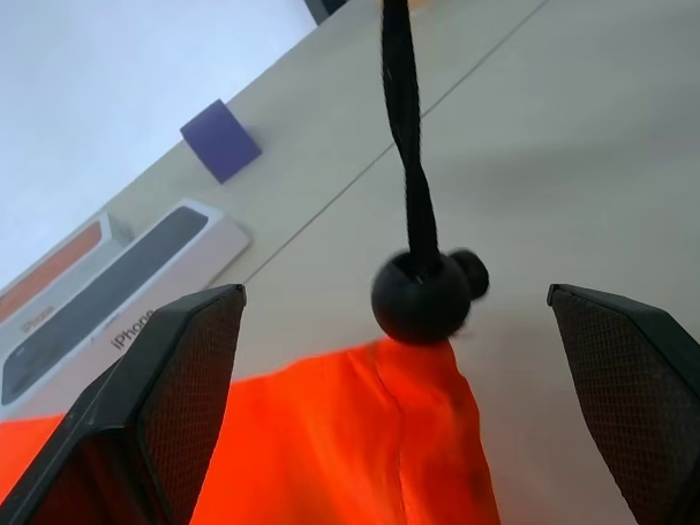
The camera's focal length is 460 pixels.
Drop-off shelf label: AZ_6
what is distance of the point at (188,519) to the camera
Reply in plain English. Roughly 7.1 cm from the viewpoint.
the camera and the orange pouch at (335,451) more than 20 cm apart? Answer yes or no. No.
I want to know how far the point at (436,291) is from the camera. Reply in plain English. It's 10.3 cm away.
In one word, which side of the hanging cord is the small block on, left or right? Left
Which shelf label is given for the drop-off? The drop-off shelf label is AZ_6.
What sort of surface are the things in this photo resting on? They are on a pale, flat surface with a thin dark seam running across it.
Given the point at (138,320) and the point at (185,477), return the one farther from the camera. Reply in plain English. The point at (138,320) is farther.
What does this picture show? Between two dark gripper fingers is bright orange fabric with a round black toggle and a black cord, with white iPhone boxes and a small purple block on the pale surface behind.
